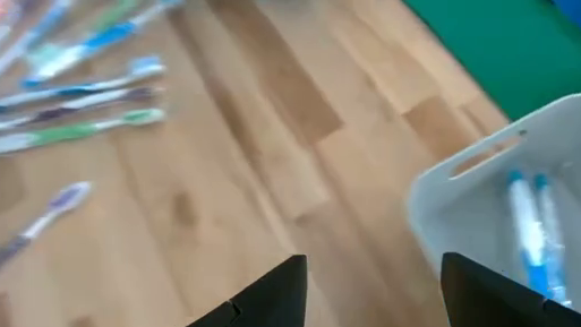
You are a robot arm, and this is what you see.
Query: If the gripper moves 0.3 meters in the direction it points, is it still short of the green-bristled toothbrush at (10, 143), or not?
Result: no
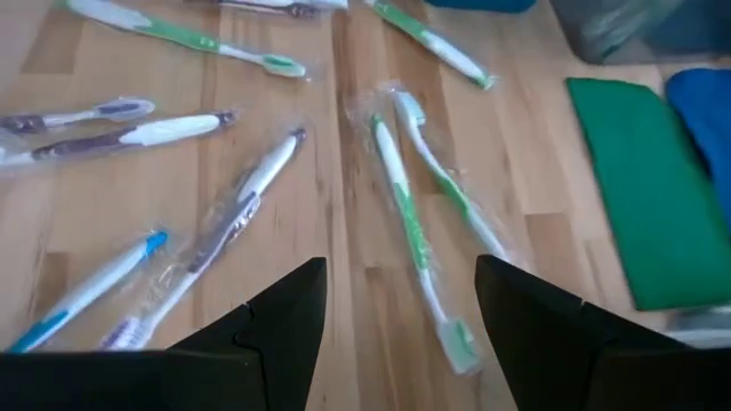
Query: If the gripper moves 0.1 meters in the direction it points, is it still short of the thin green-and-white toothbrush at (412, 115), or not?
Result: yes
